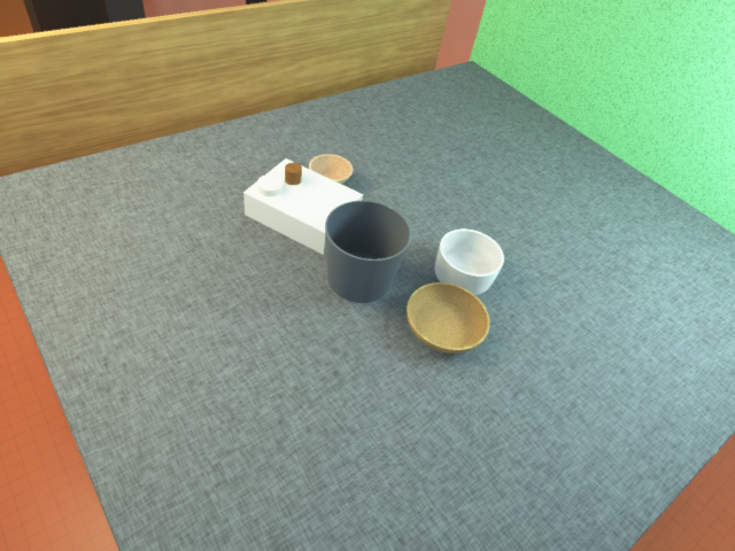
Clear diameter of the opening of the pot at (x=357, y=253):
5 inches
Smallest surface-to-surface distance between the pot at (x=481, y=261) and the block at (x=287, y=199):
7 inches
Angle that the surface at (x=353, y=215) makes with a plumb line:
6 degrees
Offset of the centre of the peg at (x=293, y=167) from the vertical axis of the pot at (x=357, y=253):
9 inches
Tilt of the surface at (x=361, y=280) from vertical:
6 degrees
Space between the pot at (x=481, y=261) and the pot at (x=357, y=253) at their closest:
3 inches
